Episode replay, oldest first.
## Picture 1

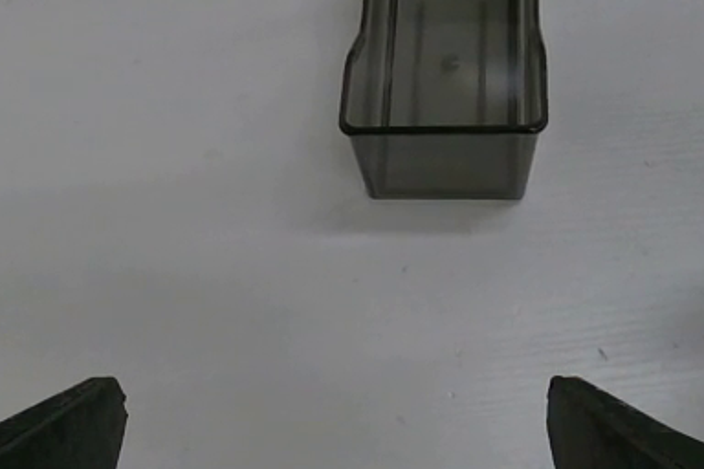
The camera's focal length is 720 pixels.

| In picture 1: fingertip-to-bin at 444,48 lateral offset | right: 0.051 meters |
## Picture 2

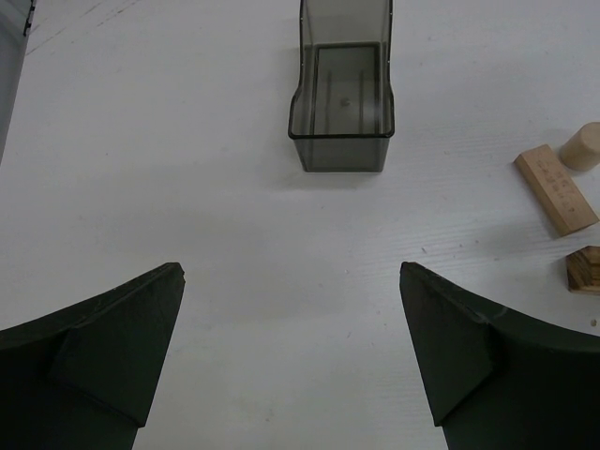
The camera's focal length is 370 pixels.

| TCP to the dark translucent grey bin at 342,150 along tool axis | 0.152 meters |
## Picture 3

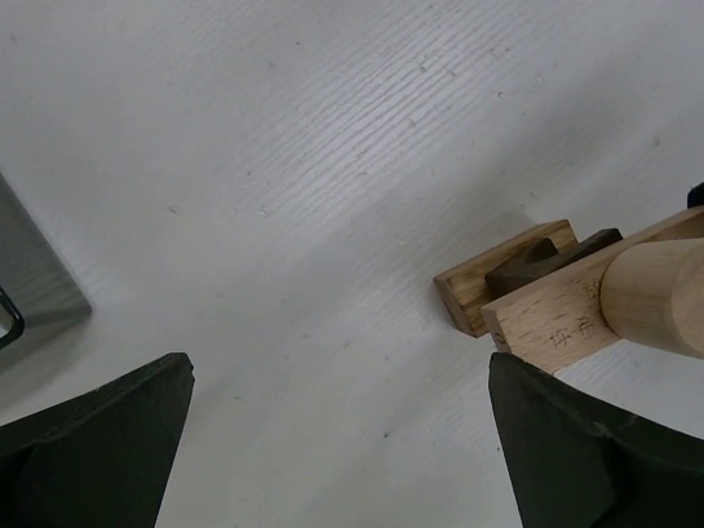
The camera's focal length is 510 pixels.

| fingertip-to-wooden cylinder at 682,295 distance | 0.090 meters |
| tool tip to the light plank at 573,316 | 0.070 meters |
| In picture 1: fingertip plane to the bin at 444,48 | 0.249 meters |
